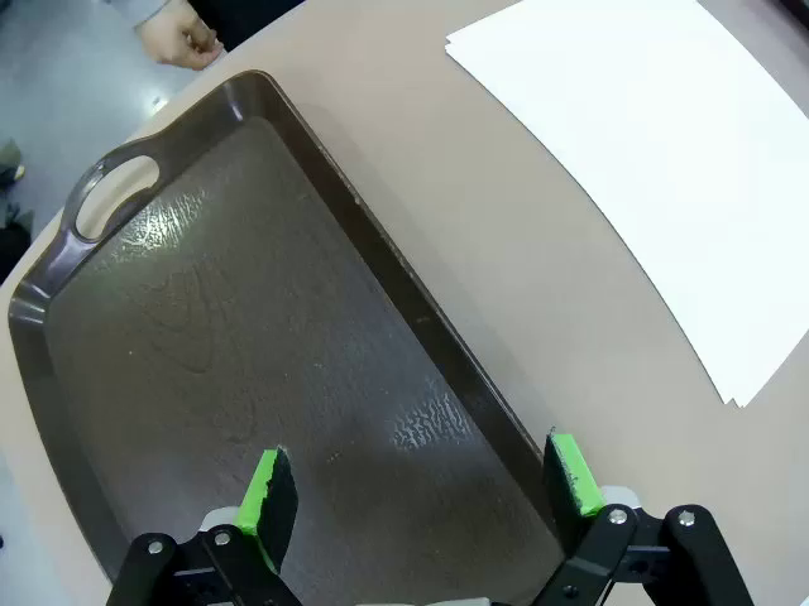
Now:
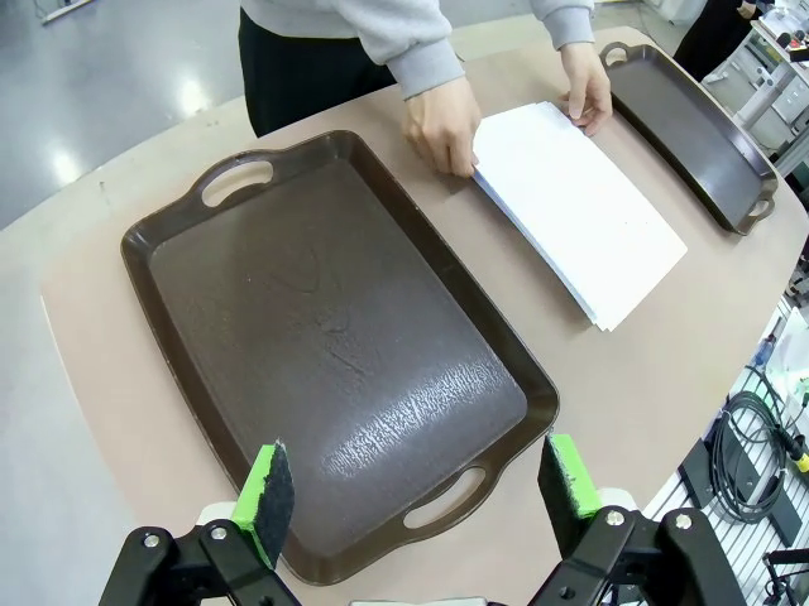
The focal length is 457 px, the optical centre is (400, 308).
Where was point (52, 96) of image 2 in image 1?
[99, 62]
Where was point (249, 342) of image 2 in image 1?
[137, 448]
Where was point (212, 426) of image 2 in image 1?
[113, 554]
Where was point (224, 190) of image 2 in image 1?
[105, 209]
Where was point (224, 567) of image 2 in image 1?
on the gripper
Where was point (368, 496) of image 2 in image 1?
out of view
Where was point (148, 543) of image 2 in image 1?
on the gripper
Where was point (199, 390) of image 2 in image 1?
[96, 507]
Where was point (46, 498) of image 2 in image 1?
hidden
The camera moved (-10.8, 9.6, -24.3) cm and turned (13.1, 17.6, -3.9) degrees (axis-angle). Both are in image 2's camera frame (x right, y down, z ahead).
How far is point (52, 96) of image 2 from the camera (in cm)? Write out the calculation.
Match in image 1: (99, 62)
Lens distortion: too large to triangulate
Depth ≈ 157.5 cm
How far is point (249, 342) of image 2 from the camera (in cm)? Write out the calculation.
Match in image 1: (137, 448)
Lens distortion: too large to triangulate
Depth ≈ 41.1 cm
